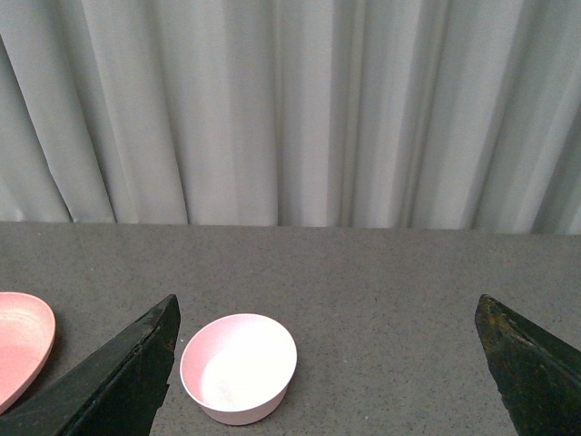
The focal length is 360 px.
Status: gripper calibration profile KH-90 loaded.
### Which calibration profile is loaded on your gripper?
The loaded calibration profile is KH-90.

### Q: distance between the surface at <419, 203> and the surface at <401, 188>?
2.8 in

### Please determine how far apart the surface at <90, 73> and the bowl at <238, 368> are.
19.5 in

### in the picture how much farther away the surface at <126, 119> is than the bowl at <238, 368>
5.8 in

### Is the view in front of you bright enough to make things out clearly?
Yes, the scene is evenly lit and things are easy to make out.

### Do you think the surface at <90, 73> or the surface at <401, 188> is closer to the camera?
The surface at <90, 73>

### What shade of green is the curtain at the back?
It's grey, not green.

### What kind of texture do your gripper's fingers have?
Fine ridges

